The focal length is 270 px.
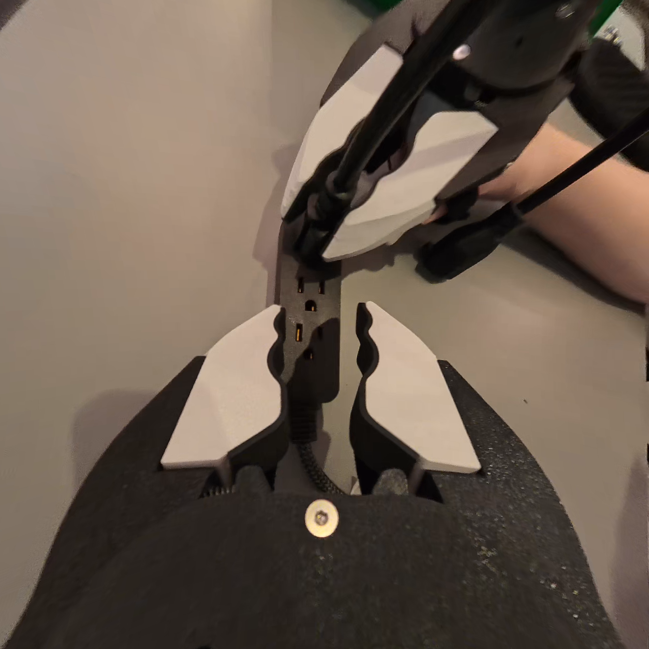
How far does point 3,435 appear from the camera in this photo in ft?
0.428

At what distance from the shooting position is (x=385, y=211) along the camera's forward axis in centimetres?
12.6

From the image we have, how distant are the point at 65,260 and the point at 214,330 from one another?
85 mm

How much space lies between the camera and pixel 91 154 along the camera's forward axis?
0.163 metres

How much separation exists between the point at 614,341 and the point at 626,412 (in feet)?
0.224

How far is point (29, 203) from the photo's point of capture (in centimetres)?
15.0

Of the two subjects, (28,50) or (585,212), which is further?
(585,212)

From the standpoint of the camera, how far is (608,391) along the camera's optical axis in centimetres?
26.0

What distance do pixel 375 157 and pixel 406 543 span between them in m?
0.181

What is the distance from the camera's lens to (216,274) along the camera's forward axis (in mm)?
173

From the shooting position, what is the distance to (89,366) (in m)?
0.145

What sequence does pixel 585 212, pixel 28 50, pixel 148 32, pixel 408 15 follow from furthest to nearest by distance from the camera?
1. pixel 585 212
2. pixel 148 32
3. pixel 28 50
4. pixel 408 15

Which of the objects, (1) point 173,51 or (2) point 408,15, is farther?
(1) point 173,51

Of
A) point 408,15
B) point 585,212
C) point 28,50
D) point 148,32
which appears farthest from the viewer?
point 585,212

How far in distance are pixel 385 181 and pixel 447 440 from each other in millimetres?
111

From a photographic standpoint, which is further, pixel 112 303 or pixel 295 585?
pixel 112 303

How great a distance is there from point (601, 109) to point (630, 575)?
18.59 inches

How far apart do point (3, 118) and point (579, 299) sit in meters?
0.455

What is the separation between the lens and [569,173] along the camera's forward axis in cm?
15.1

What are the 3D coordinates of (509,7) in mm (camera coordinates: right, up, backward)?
(80, 137, -119)

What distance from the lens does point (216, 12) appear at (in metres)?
0.206

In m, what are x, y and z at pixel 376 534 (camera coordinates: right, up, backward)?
(0.009, -0.036, -0.047)

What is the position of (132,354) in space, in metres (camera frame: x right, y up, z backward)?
(-0.106, -0.017, -0.152)
